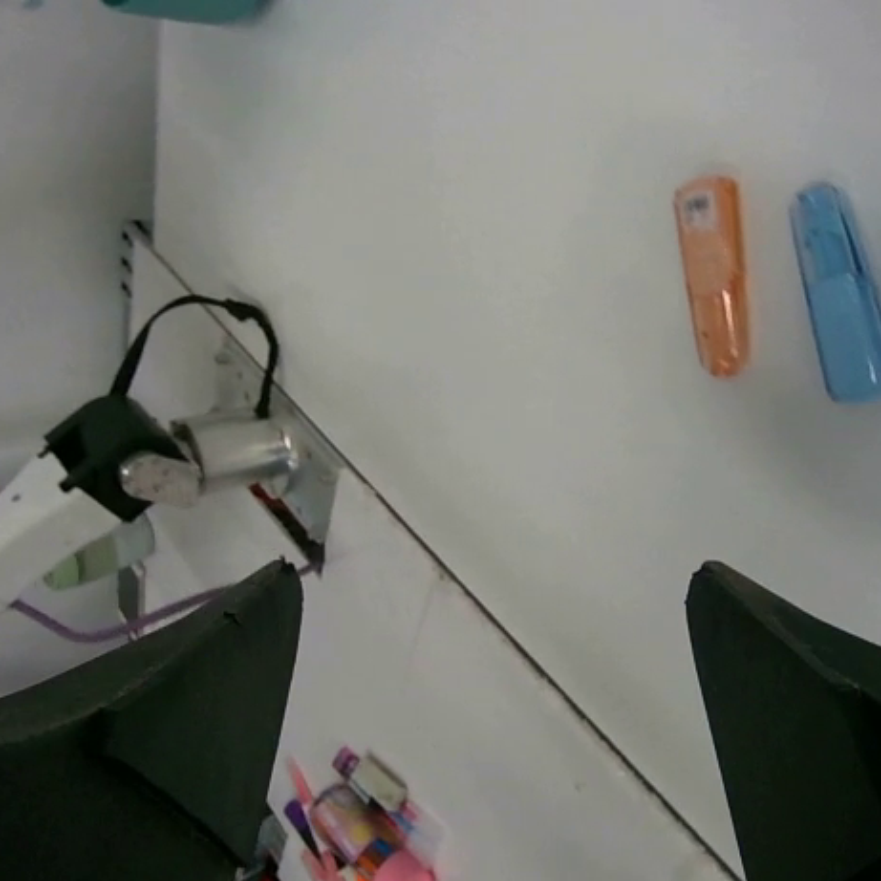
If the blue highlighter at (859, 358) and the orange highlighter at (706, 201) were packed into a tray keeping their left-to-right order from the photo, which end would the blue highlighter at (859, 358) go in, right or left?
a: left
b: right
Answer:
b
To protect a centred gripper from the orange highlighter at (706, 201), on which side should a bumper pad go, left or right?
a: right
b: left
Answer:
a
